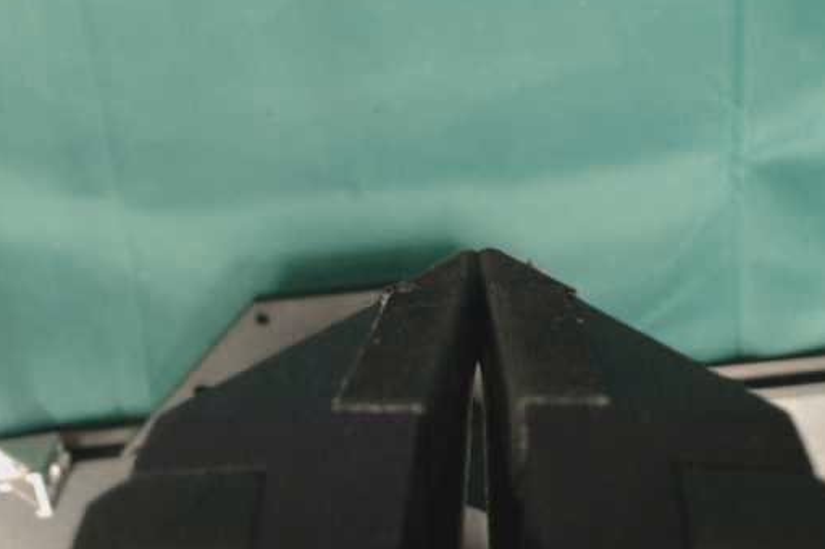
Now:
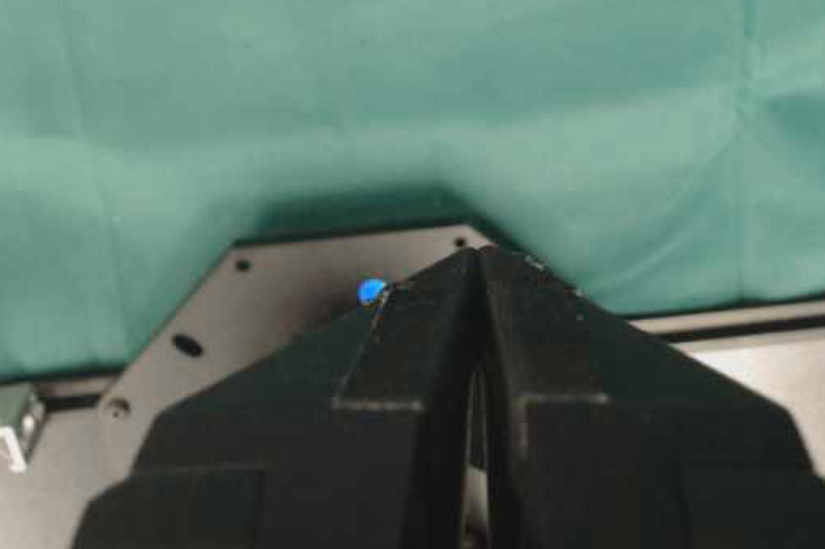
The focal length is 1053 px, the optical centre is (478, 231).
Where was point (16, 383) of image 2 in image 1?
[44, 432]
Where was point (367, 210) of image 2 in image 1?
[379, 268]
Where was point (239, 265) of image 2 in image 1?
[260, 318]
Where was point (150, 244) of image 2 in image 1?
[175, 299]
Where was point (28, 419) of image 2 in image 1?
[55, 467]
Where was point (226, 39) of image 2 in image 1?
[249, 107]
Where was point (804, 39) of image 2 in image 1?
[793, 107]
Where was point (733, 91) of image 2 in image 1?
[727, 156]
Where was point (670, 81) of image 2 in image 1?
[667, 147]
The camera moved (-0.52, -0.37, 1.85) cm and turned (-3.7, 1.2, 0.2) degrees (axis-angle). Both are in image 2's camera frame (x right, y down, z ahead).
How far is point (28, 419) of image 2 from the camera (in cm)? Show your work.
In image 1: (55, 467)
Lens distortion: small
Corrected for the turn = (55, 467) rotated by (3.7, -1.2, -0.2) degrees = (35, 400)
Shift in y = 400 - 419 = -19 px
Pixels from centre = 400 - 231 = 169 px
Depth = (focal length * move down - pixels from centre * move ahead) / shift = (1053 * (-0.37) - 169 * 1.85) / (-19) = (-389.61 - 312.65) / (-19) = -702.26 / (-19) = 37.0 cm
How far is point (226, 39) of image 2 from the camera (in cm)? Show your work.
In image 1: (249, 107)
Lens distortion: small
Corrected for the turn = (249, 107) rotated by (3.7, -1.2, -0.2) degrees = (223, 38)
Shift in x = 223 - 226 = -3 px, too small to triangulate
Estimated depth: about 32.6 cm
